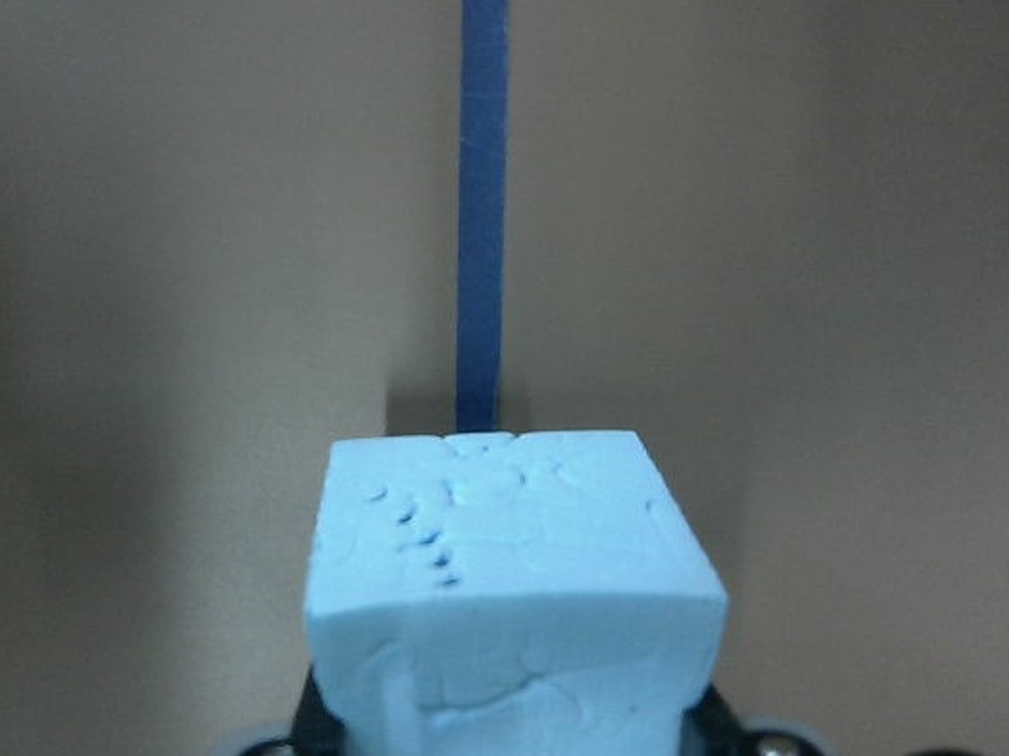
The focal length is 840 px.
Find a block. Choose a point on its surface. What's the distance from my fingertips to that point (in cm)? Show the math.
Where the fingertips would meet: at (496, 673), depth ≈ 16.0 cm
Block: at (513, 607), depth ≈ 12.1 cm
Forward = object depth - fingertip depth = 12.1 - 16.0 = -3.9 cm
Right of the fingertips ≈ 0.0 cm
Down from the fingertips ≈ -2.4 cm
Total distance = √(forward² + right² + down²) = √((-3.9)² + 0.0² + (-2.4)²) = 4.6 cm
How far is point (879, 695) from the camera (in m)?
0.192
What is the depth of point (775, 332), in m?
0.177
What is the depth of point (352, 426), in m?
0.184
